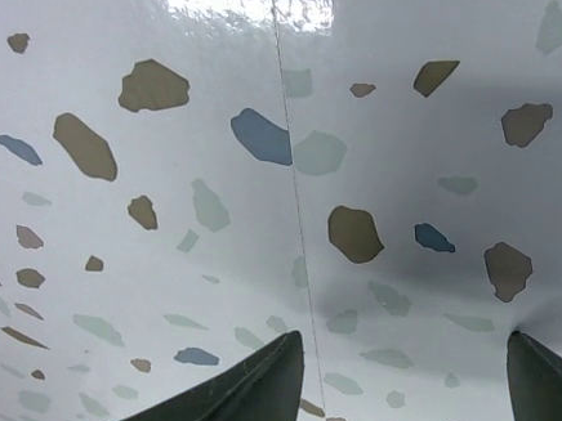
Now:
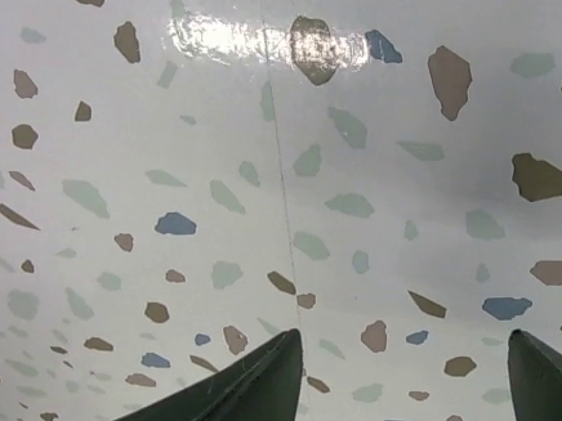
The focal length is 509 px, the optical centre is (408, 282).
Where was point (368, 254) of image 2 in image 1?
[404, 394]
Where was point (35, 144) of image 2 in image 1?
[44, 285]
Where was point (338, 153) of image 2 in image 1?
[377, 318]
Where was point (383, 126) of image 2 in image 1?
[429, 300]
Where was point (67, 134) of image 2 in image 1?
[79, 280]
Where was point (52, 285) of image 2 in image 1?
[65, 389]
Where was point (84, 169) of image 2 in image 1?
[98, 307]
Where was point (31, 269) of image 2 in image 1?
[43, 377]
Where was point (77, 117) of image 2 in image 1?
[90, 268]
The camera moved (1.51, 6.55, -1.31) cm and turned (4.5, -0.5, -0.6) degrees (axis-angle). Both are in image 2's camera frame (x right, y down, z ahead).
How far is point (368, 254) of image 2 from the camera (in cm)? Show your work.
In image 1: (404, 394)
Lens distortion: small
Corrected for the turn = (404, 394) rotated by (-4.5, 0.5, 0.6) degrees = (407, 437)
Shift in y = 437 - 254 = 183 px
Pixels from centre = 437 - 282 = 155 px
Depth = (focal length * move down - pixels from centre * move ahead) / shift = (509 * 6.55 - 155 * (-1.31)) / 183 = (3333.95 - (-203.05)) / 183 = 3537 / 183 = 19.3 cm
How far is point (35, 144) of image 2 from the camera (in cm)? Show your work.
In image 1: (44, 285)
Lens distortion: too large to triangulate
Depth ~ 18.9 cm
